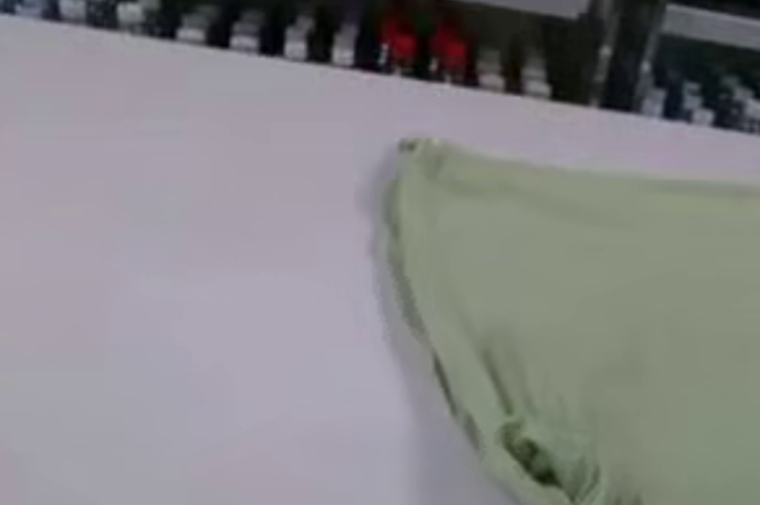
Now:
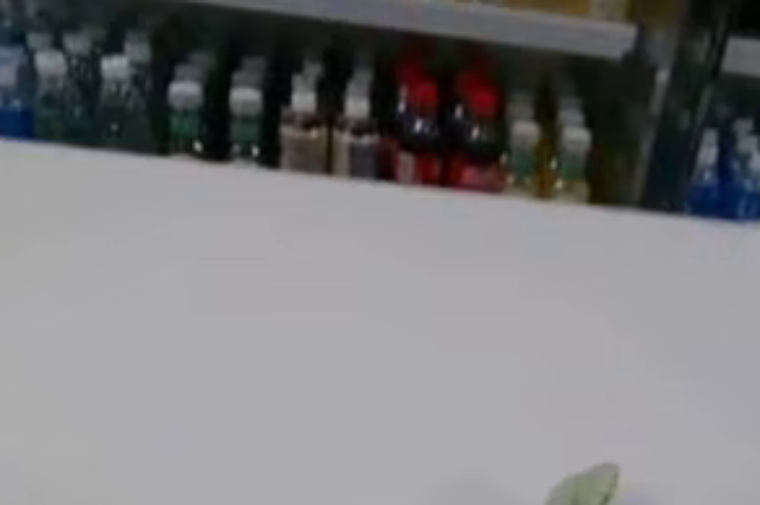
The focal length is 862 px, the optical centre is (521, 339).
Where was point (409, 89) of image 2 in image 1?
[391, 43]
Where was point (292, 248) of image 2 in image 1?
[282, 100]
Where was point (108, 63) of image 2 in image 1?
[122, 8]
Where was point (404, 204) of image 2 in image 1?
[364, 81]
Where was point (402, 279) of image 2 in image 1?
[357, 122]
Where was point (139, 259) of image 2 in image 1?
[176, 98]
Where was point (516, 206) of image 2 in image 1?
[447, 89]
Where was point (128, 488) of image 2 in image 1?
[177, 205]
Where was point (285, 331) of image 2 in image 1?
[275, 143]
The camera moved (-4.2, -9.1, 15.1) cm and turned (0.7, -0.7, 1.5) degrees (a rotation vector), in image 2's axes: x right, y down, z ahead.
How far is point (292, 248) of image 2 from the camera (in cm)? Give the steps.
In image 1: (282, 100)
Lens distortion: small
Corrected for the turn = (282, 100) rotated by (-0.7, 0.7, -1.5) degrees = (288, 118)
Parallax in y = 118 − 248 = -130 px
Pixels from centre = 118 − 339 = -221 px
Depth = (focal length × move down − pixels from centre × move ahead) / parallax = (862 × (-9.1) − (-221) × 15.1) / (-130) = (-7844.2 − (-3337.1)) / (-130) = -4507.1 / (-130) = 34.7 cm
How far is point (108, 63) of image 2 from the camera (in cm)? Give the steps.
In image 1: (122, 8)
Lens distortion: small
Corrected for the turn = (122, 8) rotated by (-0.7, 0.7, -1.5) degrees = (128, 32)
Parallax in y = 32 − 63 = -31 px
Pixels from centre = 32 − 339 = -307 px
Depth = (focal length × move down − pixels from centre × move ahead) / parallax = (862 × (-9.1) − (-307) × 15.1) / (-31) = (-7844.2 − (-4635.7)) / (-31) = -3208.5 / (-31) = 103.5 cm
